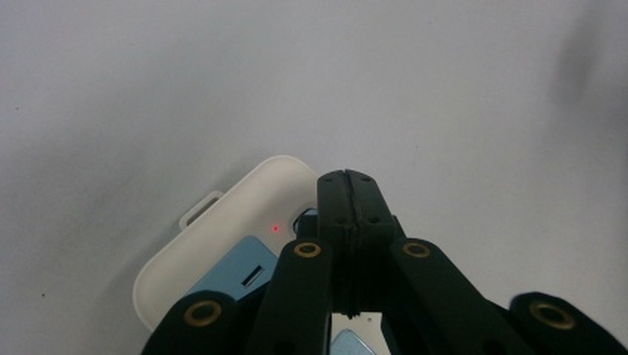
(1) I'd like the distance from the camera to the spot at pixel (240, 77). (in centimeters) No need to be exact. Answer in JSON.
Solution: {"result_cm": 16}
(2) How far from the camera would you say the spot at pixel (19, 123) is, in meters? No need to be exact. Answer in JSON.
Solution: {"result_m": 0.13}
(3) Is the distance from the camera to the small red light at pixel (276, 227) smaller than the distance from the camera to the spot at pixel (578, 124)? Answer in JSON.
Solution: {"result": true}
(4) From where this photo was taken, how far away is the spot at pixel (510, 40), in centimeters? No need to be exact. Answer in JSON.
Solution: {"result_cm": 21}
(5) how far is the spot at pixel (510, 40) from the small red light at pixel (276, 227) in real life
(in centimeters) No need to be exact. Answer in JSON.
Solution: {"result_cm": 20}
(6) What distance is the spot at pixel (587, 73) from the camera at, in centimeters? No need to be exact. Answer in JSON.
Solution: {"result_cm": 21}
